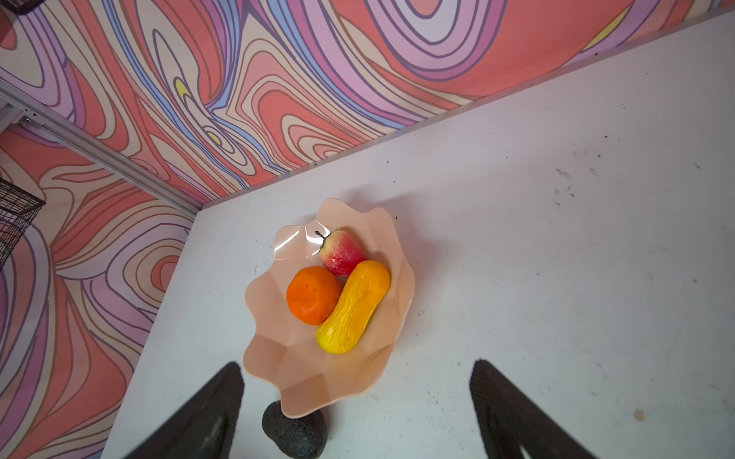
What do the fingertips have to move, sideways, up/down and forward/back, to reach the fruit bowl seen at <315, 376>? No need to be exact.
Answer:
Left: 0.04 m, then down: 0.20 m, then forward: 0.14 m
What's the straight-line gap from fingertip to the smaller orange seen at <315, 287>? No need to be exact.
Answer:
0.24 m
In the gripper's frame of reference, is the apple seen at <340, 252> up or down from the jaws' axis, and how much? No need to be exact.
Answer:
Down: 0.10 m
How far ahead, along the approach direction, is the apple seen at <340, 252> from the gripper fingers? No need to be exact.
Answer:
0.23 m
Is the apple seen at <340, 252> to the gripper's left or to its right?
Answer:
Left
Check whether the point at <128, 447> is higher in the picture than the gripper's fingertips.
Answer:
No
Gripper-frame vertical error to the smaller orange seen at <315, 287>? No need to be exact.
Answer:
Down: 0.13 m
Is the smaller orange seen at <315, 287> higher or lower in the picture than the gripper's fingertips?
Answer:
Higher
